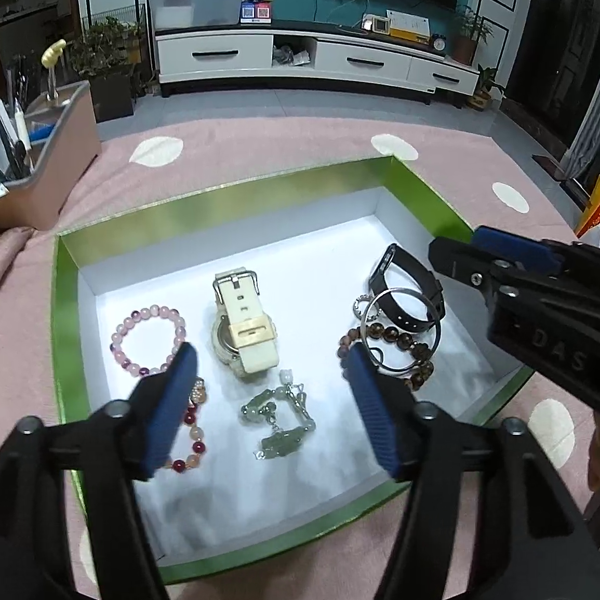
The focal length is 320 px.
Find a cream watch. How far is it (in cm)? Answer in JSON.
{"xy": [243, 329], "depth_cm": 16.1}
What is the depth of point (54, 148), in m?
0.26
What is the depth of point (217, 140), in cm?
38.3
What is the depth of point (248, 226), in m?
0.24
